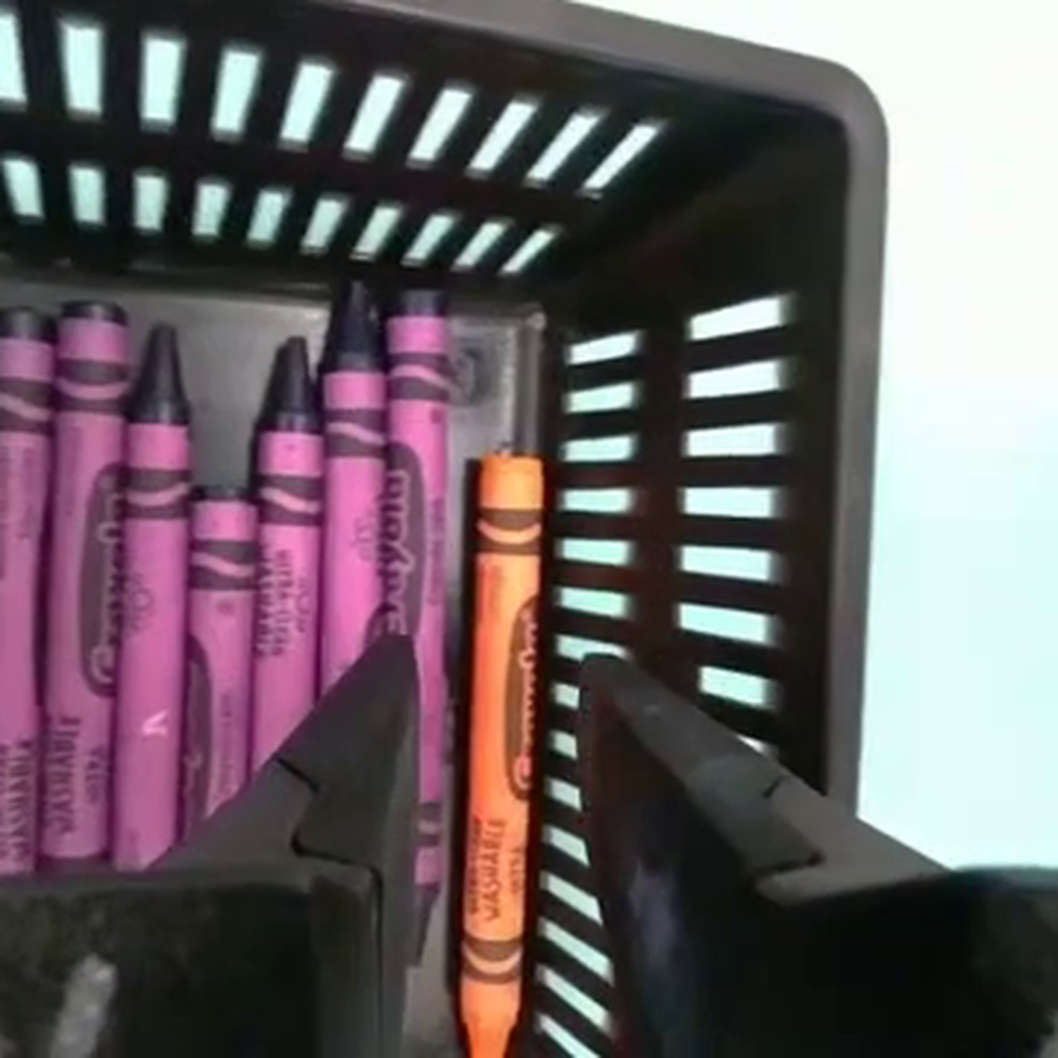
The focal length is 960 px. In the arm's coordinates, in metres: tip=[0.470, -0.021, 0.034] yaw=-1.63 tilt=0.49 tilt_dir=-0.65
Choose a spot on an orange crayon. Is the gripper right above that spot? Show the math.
Orange crayon: at (509, 504)
Going straight down, the gripper lands at: (424, 667)
Gap right in the picture ≈ 0.013 m
Gap up in the picture ≈ 0.024 m
Picture right, in the arm's axes = (cos(yaw), sin(yaw)) = (cos(-1.63), sin(-1.63)) = (-0.059, -0.998)
Picture up, in the arm's axes = (-sin(yaw), cos(yaw)) = (0.998, -0.059)
Move = gap right * picture right + gap up * picture up = 0.013 * (-0.059, -0.998) + 0.024 * (0.998, -0.059) = (0.023, -0.014) m
New position = tip + move = (0.470, -0.021) + (0.023, -0.014) = (0.493, -0.035) m
Length of the move = sqrt(0.023^2 + (-0.014)^2) = 0.027 m
Lined up (within 0.02 m)? 0.027 >= 0.02, so no
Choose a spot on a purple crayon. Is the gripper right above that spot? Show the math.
Purple crayon: at (13, 386)
Going straight down, the gripper lands at: (424, 667)
Gap right in the picture ≈ -0.057 m
Gap up in the picture ≈ 0.038 m
Picture right, in the arm's axes = (cos(yaw), sin(yaw)) = (cos(-1.63), sin(-1.63)) = (-0.059, -0.998)
Picture up, in the arm's axes = (-sin(yaw), cos(yaw)) = (0.998, -0.059)
Move = gap right * picture right + gap up * picture up = -0.057 * (-0.059, -0.998) + 0.038 * (0.998, -0.059) = (0.041, 0.055) m
New position = tip + move = (0.470, -0.021) + (0.041, 0.055) = (0.511, 0.034) m
Length of the move = sqrt(0.041^2 + 0.055^2) = 0.069 m
Lined up (within 0.02 m)? 0.069 >= 0.02, so no
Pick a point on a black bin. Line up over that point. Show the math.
Black bin: at (633, 265)
Going straight down, the gripper lands at: (424, 667)
Gap right in the picture ≈ 0.024 m
Gap up in the picture ≈ 0.056 m
Picture right, in the arm's axes = (cos(yaw), sin(yaw)) = (cos(-1.63), sin(-1.63)) = (-0.059, -0.998)
Picture up, in the arm's axes = (-sin(yaw), cos(yaw)) = (0.998, -0.059)
Move = gap right * picture right + gap up * picture up = 0.024 * (-0.059, -0.998) + 0.056 * (0.998, -0.059) = (0.054, -0.027) m
New position = tip + move = (0.470, -0.021) + (0.054, -0.027) = (0.524, -0.048) m
Length of the move = sqrt(0.054^2 + (-0.027)^2) = 0.060 m
Lined up to begin with (within 0.02 m)? 0.060 >= 0.02, so no
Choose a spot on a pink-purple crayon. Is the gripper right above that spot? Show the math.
Pink-purple crayon: at (157, 442)
Going straight down, the gripper lands at: (424, 667)
Gap right in the picture ≈ -0.039 m
Gap up in the picture ≈ 0.031 m
Picture right, in the arm's axes = (cos(yaw), sin(yaw)) = (cos(-1.63), sin(-1.63)) = (-0.059, -0.998)
Picture up, in the arm's axes = (-sin(yaw), cos(yaw)) = (0.998, -0.059)
Move = gap right * picture right + gap up * picture up = -0.039 * (-0.059, -0.998) + 0.031 * (0.998, -0.059) = (0.033, 0.037) m
New position = tip + move = (0.470, -0.021) + (0.033, 0.037) = (0.503, 0.016) m
Length of the move = sqrt(0.033^2 + 0.037^2) = 0.050 m
Lined up (within 0.02 m)? 0.050 >= 0.02, so no
